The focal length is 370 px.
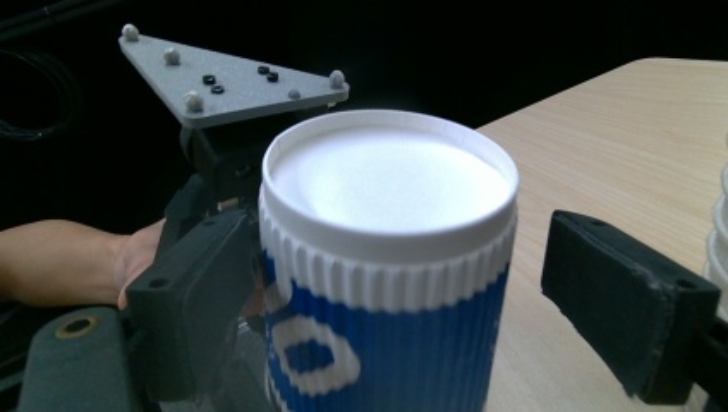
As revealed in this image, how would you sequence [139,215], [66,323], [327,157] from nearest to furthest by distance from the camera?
[66,323] < [327,157] < [139,215]

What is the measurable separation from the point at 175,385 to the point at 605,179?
14.70 inches

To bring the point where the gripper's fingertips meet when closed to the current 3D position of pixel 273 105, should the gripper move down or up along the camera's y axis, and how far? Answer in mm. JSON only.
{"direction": "up", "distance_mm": 42}

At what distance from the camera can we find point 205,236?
0.082 m

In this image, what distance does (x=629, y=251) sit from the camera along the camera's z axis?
0.074 metres

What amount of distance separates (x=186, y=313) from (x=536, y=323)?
0.230m

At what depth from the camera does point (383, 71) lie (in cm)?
101.0

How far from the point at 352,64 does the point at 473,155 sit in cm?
96.6

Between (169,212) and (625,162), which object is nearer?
(169,212)

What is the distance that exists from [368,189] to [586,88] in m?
0.541

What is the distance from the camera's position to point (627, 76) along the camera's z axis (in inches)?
19.47

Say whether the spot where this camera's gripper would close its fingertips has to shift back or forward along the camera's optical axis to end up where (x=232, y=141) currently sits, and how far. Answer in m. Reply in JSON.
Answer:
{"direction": "forward", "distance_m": 0.027}

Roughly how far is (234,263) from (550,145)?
0.413 metres

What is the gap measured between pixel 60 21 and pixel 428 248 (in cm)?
104.5

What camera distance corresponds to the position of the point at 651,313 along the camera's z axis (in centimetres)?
6.5

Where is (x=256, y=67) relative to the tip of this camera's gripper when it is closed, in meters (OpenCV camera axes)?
(-0.051, -0.061, 0.034)

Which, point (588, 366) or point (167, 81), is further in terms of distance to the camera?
point (588, 366)

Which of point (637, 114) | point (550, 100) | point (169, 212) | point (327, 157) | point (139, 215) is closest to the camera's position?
point (327, 157)

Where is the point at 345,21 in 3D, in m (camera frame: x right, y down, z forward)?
(-0.044, -0.471, 0.953)

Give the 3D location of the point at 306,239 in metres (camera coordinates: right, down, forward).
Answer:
(-0.011, 0.007, 0.075)

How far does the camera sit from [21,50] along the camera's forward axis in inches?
31.00

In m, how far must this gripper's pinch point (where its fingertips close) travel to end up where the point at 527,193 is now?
0.284

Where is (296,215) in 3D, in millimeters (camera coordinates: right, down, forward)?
(-13, 2, 75)

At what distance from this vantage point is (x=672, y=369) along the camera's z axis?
65 millimetres

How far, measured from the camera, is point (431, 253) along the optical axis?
0.071m

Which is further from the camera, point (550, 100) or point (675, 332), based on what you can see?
point (550, 100)

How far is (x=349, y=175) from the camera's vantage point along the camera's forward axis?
88 millimetres
